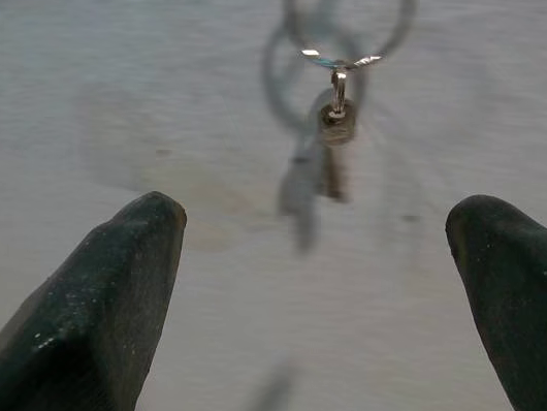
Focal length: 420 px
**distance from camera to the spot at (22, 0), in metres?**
It's about 0.165 m away.

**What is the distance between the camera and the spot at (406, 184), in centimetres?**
15.8 cm, roughly.

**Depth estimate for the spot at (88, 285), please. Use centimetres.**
Depth: 6.5 cm.

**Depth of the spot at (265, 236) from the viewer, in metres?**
Depth: 0.192 m.

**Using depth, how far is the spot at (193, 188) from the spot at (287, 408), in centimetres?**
14.8 cm or so.

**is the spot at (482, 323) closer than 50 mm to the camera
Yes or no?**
No.

